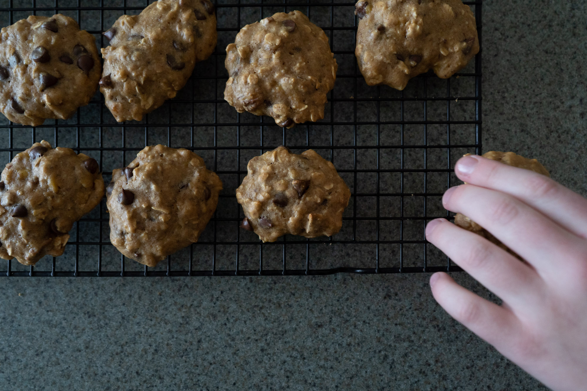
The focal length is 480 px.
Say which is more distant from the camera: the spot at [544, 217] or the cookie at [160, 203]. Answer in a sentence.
The cookie at [160, 203] is more distant.
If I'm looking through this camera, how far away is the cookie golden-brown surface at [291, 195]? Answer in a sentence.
It's about 251 mm away.
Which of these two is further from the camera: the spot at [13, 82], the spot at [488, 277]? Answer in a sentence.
It's the spot at [13, 82].
